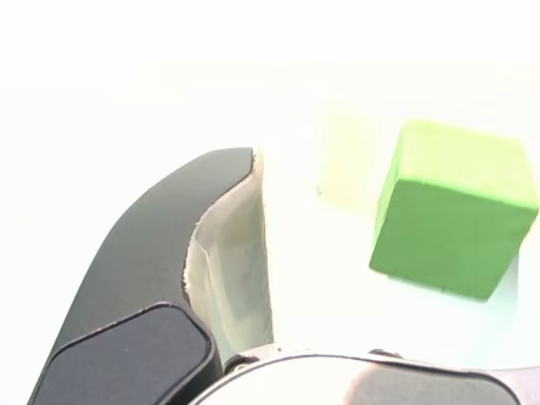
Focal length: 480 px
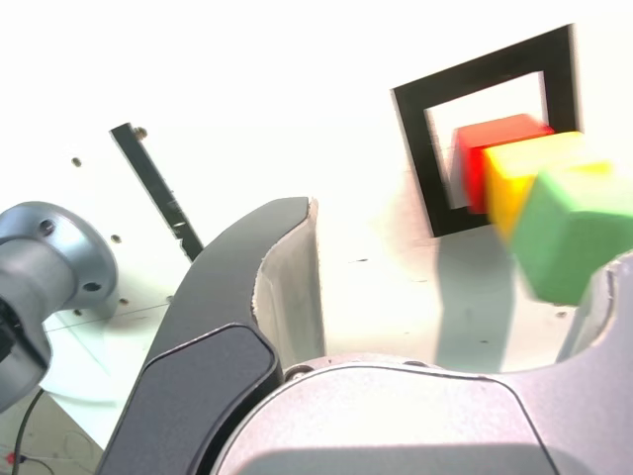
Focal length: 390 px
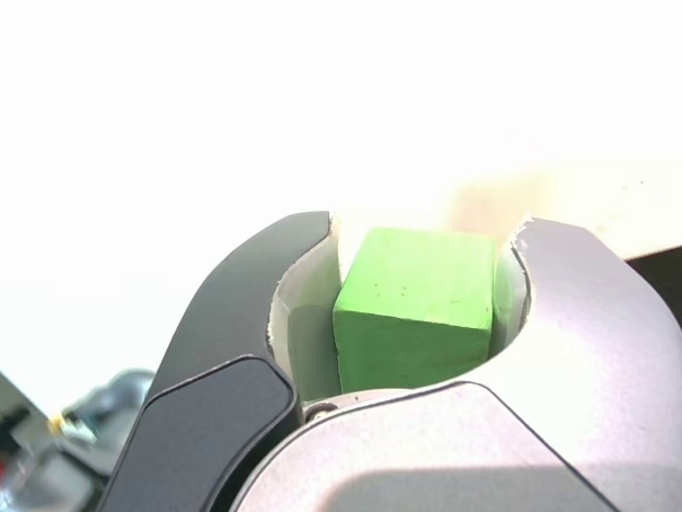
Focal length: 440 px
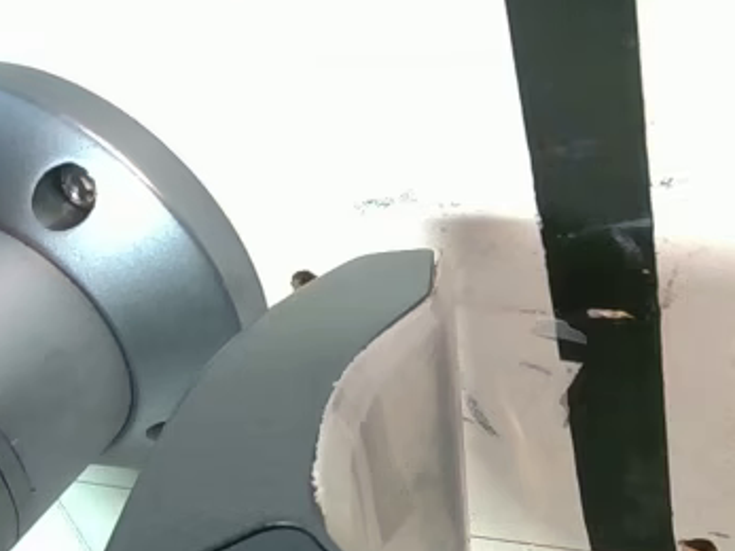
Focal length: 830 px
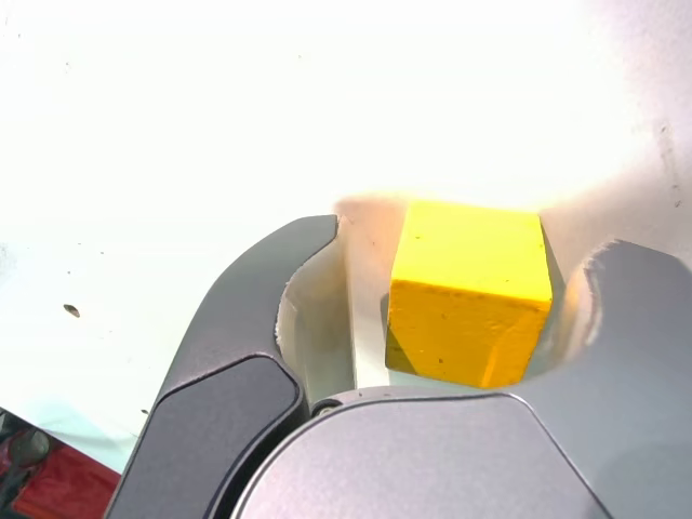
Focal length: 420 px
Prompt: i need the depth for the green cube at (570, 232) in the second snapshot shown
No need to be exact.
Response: 13 centimeters.

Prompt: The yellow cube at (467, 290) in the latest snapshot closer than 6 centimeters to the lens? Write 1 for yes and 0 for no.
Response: 0

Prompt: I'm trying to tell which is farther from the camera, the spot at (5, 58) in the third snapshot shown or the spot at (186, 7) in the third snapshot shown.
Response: The spot at (5, 58) in the third snapshot shown.

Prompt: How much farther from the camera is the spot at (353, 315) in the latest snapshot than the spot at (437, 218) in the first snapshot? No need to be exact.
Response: 3 centimeters.

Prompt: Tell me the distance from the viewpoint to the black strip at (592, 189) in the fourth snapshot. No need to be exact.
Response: 14 centimeters.

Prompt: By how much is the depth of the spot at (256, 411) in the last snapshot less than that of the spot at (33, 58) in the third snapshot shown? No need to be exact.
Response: 19 centimeters.

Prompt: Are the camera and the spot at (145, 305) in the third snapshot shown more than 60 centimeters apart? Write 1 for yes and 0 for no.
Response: 0

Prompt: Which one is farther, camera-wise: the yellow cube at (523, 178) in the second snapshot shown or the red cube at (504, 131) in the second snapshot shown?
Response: The red cube.

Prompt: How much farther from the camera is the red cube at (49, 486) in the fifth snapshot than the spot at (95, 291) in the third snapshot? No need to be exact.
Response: 96 centimeters.

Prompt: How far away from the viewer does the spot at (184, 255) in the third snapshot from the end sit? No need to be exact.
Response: 30 centimeters.

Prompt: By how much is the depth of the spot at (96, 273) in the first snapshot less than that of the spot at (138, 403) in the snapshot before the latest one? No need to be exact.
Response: 11 centimeters.

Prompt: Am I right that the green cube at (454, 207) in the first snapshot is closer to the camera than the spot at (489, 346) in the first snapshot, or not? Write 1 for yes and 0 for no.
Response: 1

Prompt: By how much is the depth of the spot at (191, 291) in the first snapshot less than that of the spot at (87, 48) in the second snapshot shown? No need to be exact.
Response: 17 centimeters.

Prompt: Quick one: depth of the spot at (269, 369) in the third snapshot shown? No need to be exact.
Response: 7 centimeters.

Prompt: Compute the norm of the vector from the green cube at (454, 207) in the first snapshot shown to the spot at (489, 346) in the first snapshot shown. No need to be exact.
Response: 12 centimeters.

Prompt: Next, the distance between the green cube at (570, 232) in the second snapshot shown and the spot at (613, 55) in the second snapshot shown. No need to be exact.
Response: 14 centimeters.

